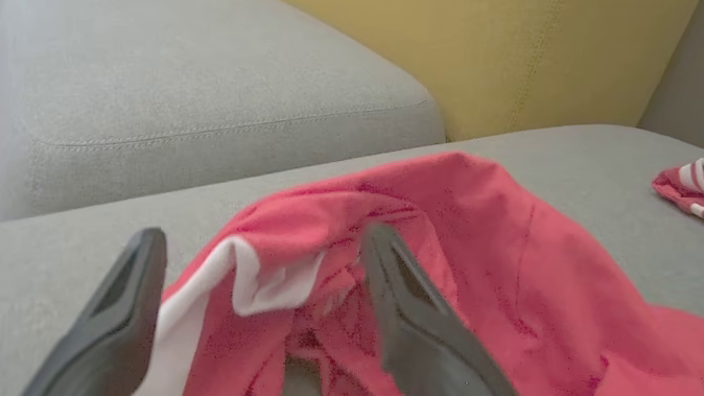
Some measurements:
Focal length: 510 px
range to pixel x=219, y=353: 17.8 cm.
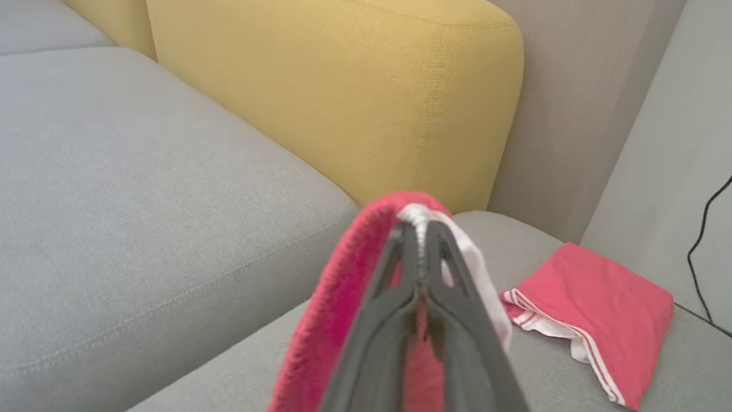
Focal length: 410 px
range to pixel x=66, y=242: 58.0 cm.
